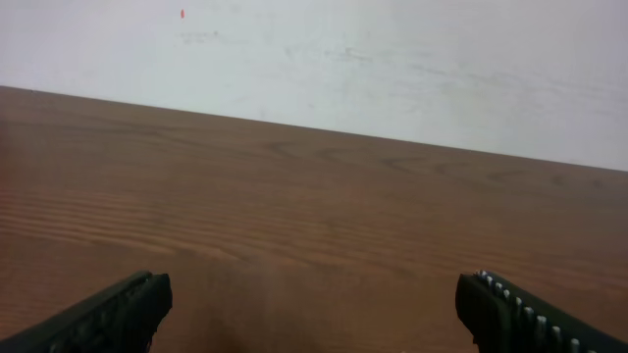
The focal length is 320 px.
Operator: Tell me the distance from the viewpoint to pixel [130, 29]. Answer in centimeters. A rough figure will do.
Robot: Its depth is about 52 centimeters.
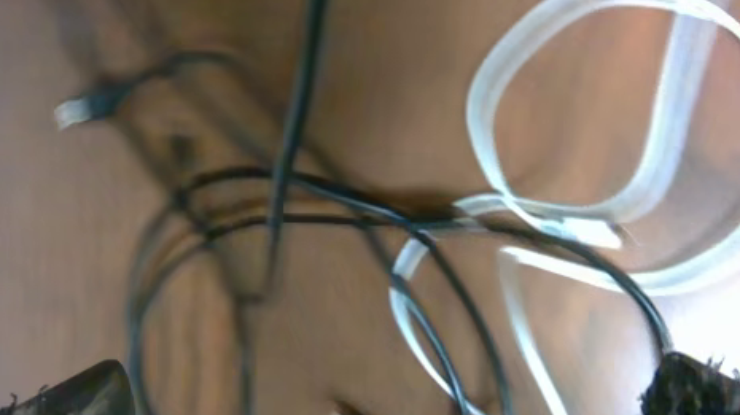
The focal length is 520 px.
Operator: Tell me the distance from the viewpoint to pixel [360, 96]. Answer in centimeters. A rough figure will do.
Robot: Its depth is about 24 centimeters.
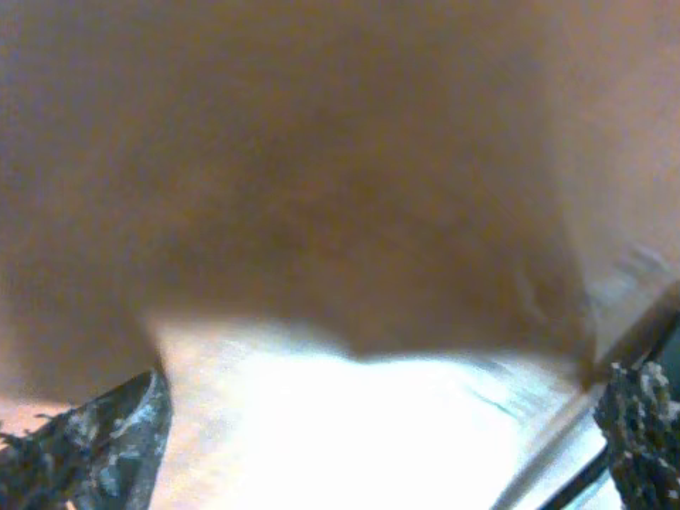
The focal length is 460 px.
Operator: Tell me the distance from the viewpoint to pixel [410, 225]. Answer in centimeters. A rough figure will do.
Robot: Its depth is about 9 centimeters.
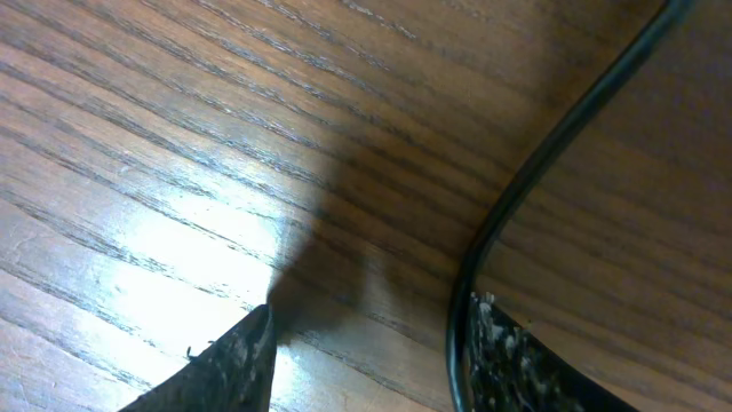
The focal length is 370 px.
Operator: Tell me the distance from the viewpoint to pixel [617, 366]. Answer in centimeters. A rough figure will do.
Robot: Its depth is about 10 centimeters.
